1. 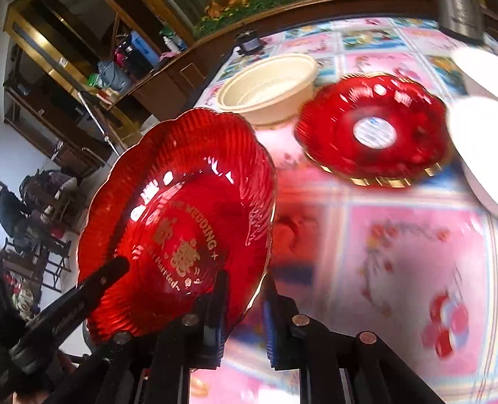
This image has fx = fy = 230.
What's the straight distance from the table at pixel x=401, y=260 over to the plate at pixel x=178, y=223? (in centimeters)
about 18.2 centimeters
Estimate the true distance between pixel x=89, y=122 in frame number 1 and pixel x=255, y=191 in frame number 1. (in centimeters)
about 432.7 centimeters
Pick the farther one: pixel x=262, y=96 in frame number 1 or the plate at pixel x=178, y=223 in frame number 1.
pixel x=262, y=96 in frame number 1
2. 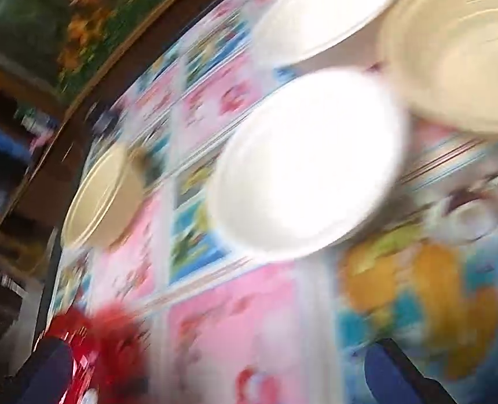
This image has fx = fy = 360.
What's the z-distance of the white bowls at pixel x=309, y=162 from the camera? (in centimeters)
about 26.0 centimeters
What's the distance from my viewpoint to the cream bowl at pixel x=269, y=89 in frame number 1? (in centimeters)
about 31.8 centimeters
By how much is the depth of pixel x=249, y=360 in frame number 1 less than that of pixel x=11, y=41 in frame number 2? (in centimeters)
106.9 centimeters
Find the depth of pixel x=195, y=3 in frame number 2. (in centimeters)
about 118.3 centimeters
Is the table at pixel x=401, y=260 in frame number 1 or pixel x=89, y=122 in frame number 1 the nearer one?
the table at pixel x=401, y=260 in frame number 1
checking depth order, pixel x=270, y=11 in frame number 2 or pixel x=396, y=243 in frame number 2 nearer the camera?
pixel x=396, y=243 in frame number 2
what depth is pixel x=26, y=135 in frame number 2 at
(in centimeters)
about 151.5 centimeters
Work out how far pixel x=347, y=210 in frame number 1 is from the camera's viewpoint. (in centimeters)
about 17.2 centimeters
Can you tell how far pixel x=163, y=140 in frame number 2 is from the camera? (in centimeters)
about 45.7 centimeters
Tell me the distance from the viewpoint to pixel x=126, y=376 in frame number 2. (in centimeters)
about 27.8 centimeters
